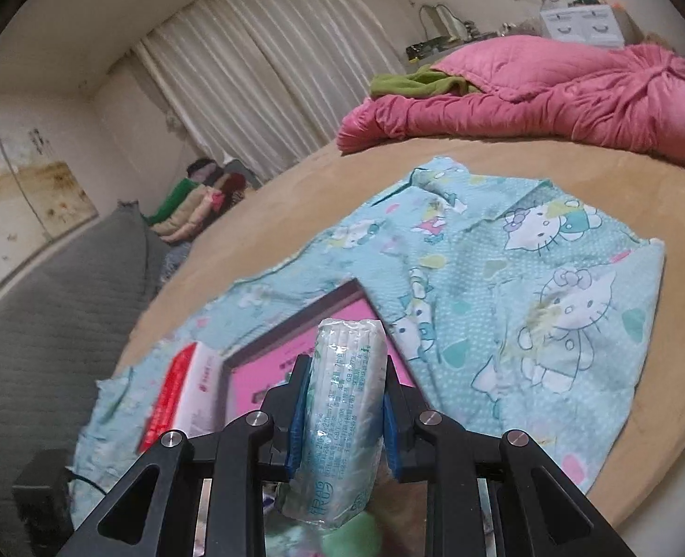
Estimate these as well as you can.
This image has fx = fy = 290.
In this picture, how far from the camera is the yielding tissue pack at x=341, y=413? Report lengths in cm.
About 8.5 centimeters.

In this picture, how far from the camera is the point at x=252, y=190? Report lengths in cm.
About 235.8 centimeters.

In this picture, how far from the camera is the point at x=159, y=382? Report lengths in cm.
About 52.4 centimeters.

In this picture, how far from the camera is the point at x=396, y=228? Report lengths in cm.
About 44.4 centimeters.

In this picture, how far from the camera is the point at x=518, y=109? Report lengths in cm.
About 41.4 centimeters.

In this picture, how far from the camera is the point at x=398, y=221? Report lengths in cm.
About 45.6 centimeters.

